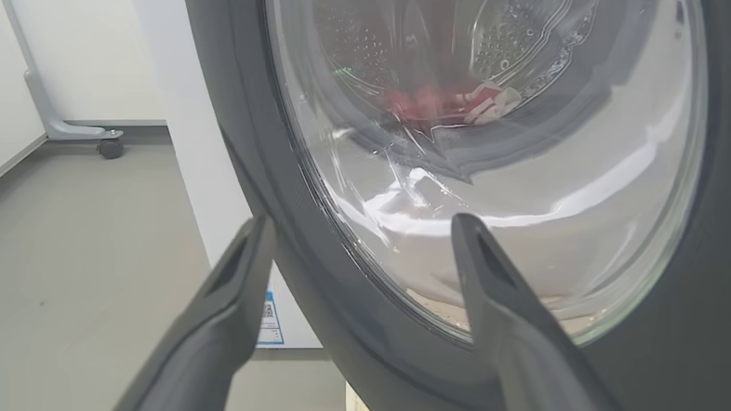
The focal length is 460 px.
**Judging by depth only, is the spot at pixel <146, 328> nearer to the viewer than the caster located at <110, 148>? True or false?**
True.

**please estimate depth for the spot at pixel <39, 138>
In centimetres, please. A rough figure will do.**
105 centimetres.

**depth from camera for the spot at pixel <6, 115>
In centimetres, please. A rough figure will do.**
95 centimetres.

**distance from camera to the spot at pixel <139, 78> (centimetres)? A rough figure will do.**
102 centimetres.

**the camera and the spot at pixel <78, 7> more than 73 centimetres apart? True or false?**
True.

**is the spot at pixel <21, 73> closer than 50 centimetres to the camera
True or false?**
False.

